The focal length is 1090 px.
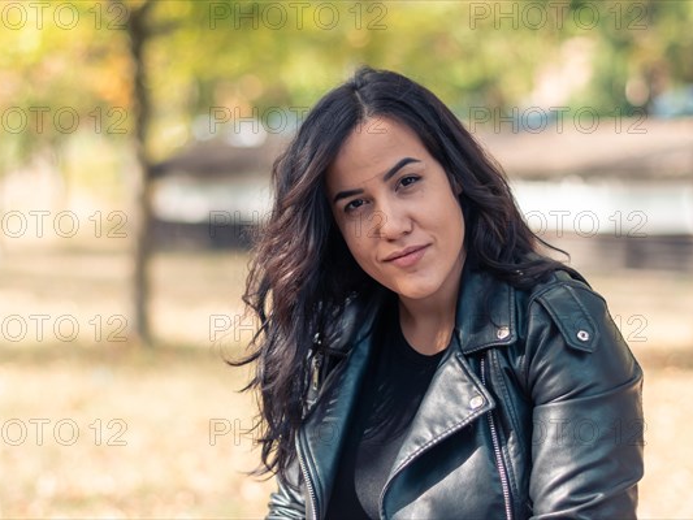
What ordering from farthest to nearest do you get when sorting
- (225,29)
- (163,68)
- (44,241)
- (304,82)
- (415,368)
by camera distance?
(44,241) > (304,82) > (163,68) > (225,29) > (415,368)

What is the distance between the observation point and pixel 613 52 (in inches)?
1285

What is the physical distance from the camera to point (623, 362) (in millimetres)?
2304

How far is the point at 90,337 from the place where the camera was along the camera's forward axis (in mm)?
14205

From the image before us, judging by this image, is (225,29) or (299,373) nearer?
(299,373)

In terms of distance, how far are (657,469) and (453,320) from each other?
15.9ft

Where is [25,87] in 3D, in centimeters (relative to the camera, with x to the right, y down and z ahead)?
(-631, -339, 2129)

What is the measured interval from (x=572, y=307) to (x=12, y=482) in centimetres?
572

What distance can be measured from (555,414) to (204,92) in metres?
31.4

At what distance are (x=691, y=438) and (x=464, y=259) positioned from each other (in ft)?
19.0

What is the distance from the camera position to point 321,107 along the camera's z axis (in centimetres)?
272

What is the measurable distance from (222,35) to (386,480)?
11.1 m

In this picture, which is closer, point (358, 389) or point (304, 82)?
point (358, 389)

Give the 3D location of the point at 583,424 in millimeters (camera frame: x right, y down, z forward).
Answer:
(486, 338, 2235)

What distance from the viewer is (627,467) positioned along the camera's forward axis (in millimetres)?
2273

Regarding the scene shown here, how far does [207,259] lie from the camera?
30.3 m

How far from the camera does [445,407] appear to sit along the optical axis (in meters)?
2.46

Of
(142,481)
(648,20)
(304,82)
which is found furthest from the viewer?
(648,20)

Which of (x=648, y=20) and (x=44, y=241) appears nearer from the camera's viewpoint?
(x=648, y=20)

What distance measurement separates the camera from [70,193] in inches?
1780

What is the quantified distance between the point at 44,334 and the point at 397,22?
6751mm

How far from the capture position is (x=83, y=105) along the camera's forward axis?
2317 centimetres

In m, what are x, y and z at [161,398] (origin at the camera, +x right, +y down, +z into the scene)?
(-1.73, 1.29, 10.14)
